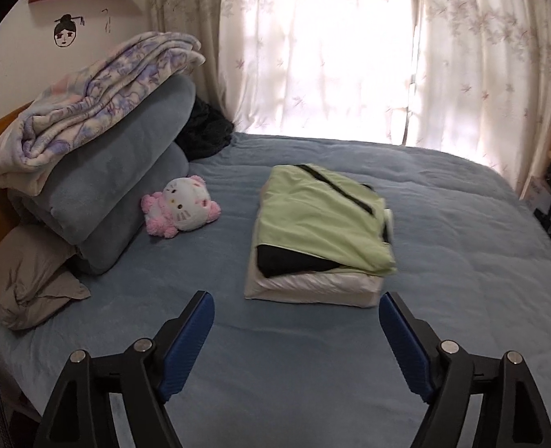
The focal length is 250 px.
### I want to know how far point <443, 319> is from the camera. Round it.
42 cm.

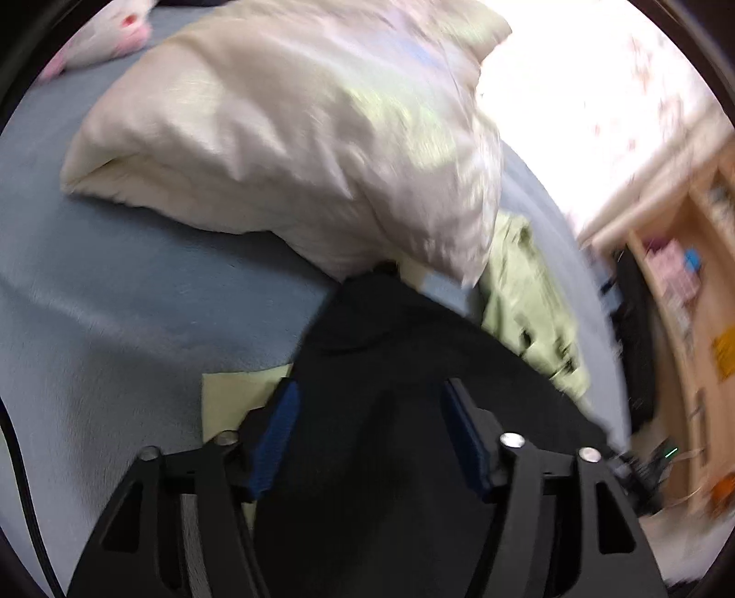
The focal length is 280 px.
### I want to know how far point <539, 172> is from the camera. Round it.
91 cm.

